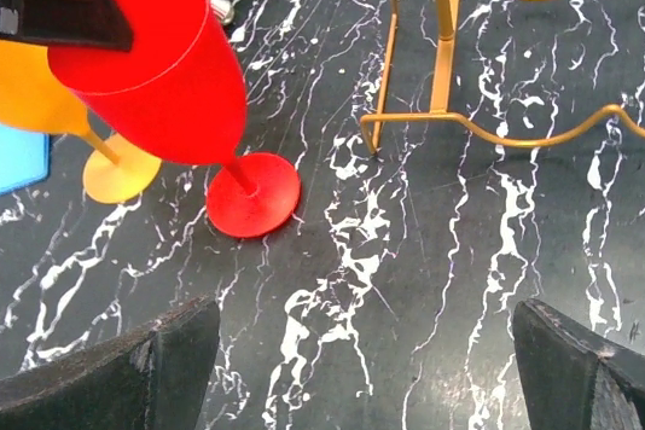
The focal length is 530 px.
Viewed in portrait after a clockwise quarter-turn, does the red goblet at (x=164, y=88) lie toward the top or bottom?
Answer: top
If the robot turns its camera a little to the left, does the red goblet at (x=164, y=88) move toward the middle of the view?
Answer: yes
